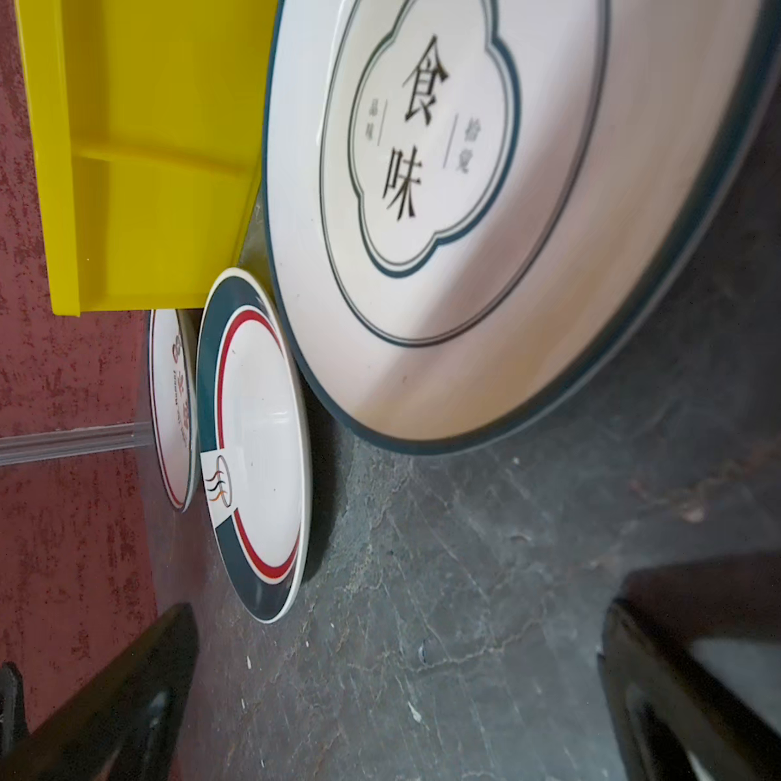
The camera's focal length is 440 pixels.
Lateral offset, tool tip to the white plate at (252, 413)?
(A) 0.084 metres to the left
(B) 0.084 metres to the right
A
Horizontal alignment with the plastic bin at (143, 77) requires moving which way, left or right?
(A) left
(B) right
A
Could you estimate how far the white plate at (252, 413) is from the camera?
(A) 0.267 metres
(B) 0.449 metres
A
How far is it, along the gripper's heading, from the fingertips to the plastic bin?
(A) 0.287 metres
(B) 0.150 metres
B
Determine the vertical component, in the gripper camera image, of the plastic bin's offset from the gripper's pointing line.
(A) 0.111 metres up
(B) 0.111 metres down
A
